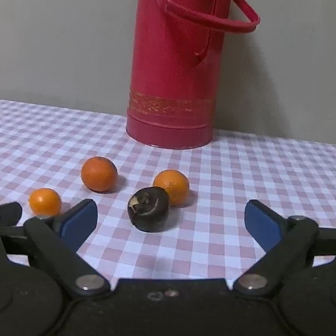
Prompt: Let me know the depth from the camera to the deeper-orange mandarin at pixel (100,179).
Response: 29.0 centimetres

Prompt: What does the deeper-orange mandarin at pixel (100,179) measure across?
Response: 4.2 centimetres

